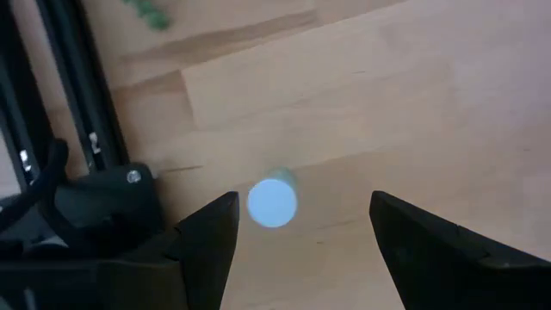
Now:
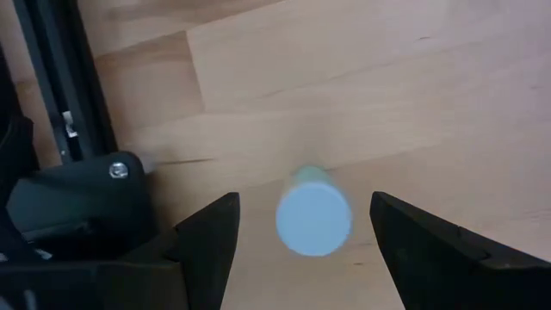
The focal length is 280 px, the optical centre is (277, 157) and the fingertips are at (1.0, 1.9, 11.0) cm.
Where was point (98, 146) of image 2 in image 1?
[116, 159]
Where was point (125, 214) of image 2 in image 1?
[139, 210]
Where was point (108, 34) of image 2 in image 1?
[120, 73]
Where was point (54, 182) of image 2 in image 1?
[84, 187]
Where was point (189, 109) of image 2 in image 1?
[185, 129]
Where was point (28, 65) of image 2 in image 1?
[59, 97]
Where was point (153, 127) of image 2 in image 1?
[157, 143]
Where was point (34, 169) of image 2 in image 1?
[65, 178]
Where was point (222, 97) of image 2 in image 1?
[210, 119]
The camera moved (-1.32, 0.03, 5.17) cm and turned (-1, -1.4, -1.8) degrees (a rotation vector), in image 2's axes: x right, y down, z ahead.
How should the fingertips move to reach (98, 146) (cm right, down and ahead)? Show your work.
Same point in image 1: (116, 159)
Lens distortion: small
Corrected for the turn = (116, 159) rotated by (1, 1.4, 1.8) degrees = (125, 149)
Disparity in x = 125 - 98 = 27 px
Pixels from centre = 125 - 277 = -152 px
Depth = (focal length * move right - pixels from centre * move ahead) / disparity = (280 * (-1.32) - (-152) * 5.17) / 27 = (-369.6 - (-785.84)) / 27 = 416.24 / 27 = 15.4 cm
Right of the camera ≈ -10.0 cm
Down from the camera ≈ -0.6 cm
Offset = (right, down, depth) - fingertips = (-10.0, -0.6, 15.4) - (1.0, 1.9, 11.0) = (-11.0, -2.5, 4.4) cm
Would the fingertips close on that exact spot? no
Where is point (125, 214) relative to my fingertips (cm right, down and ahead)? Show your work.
Same point in image 1: (139, 210)
Lens distortion: small
Corrected for the turn = (139, 210) rotated by (1, 1.4, 1.8) degrees = (146, 200)
Disparity in x = 146 - 125 = 21 px
Pixels from centre = 146 - 277 = -131 px
Depth = (focal length * move right - pixels from centre * move ahead) / disparity = (280 * (-1.32) - (-131) * 5.17) / 21 = (-369.6 - (-677.27)) / 21 = 307.67 / 21 = 14.7 cm
Right of the camera ≈ -8.2 cm
Down from the camera ≈ 3.0 cm
Offset = (right, down, depth) - fingertips = (-8.2, 3.0, 14.7) - (1.0, 1.9, 11.0) = (-9.2, 1.1, 3.7) cm
Would the fingertips close on that exact spot? no
